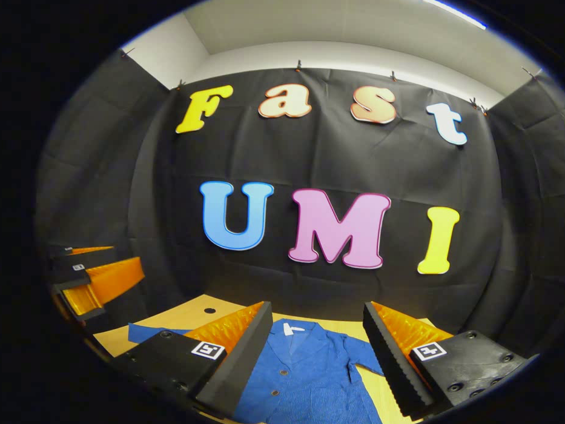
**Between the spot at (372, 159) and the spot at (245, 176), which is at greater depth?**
spot at (245, 176)

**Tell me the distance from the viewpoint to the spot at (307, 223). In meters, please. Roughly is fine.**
0.69

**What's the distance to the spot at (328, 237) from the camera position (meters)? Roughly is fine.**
0.67

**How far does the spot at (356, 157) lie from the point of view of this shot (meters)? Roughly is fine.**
0.65

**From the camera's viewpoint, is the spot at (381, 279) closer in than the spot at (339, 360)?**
no

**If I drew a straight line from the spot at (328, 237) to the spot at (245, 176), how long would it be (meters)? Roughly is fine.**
0.42

